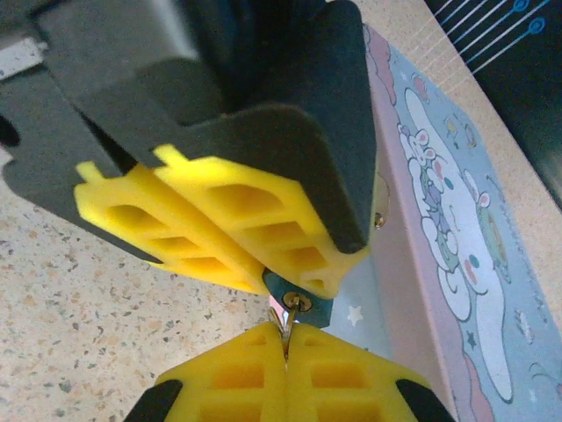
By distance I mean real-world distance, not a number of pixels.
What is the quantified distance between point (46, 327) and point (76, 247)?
0.106ft

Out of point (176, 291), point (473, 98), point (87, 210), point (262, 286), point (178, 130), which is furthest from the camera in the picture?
point (473, 98)

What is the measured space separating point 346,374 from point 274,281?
2.7 centimetres

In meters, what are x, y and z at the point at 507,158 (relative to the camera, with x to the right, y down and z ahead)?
(0.288, -0.072, 0.436)

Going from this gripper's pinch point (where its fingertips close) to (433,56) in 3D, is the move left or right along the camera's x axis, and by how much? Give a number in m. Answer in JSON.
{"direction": "right", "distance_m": 0.196}

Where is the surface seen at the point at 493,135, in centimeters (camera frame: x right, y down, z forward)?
(27.4, -10.2, 44.3)

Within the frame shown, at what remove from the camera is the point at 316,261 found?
73mm

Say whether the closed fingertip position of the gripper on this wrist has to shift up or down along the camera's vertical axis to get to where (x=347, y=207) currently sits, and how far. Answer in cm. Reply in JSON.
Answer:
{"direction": "up", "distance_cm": 3.6}

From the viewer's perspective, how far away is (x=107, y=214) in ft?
0.204

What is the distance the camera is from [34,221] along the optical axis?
137 mm

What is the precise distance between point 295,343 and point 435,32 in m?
0.549

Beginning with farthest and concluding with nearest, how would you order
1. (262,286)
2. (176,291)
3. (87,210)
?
(176,291)
(262,286)
(87,210)

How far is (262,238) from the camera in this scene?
2.54 inches

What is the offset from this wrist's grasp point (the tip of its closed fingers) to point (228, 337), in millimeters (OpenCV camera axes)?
(-26, 23, 67)

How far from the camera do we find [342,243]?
2.40 inches

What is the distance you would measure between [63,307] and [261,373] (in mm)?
100

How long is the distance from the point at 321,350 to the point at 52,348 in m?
0.107

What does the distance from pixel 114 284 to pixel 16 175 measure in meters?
0.099

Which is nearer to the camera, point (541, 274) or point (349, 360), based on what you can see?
point (349, 360)

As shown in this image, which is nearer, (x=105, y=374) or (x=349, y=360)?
(x=349, y=360)

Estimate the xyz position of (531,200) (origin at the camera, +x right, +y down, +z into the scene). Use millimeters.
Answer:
(311, -17, 424)

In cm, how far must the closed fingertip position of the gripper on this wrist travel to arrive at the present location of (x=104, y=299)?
8.8

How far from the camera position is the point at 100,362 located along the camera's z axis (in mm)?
130

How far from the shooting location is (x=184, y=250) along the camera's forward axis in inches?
2.91

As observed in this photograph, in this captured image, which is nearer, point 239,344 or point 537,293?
point 239,344

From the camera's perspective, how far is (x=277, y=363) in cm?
7.0

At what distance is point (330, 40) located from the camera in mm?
54
